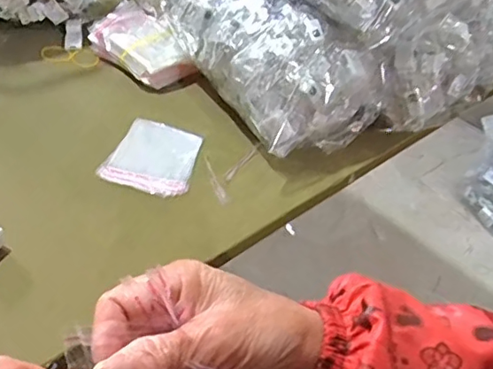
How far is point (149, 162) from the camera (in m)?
0.517
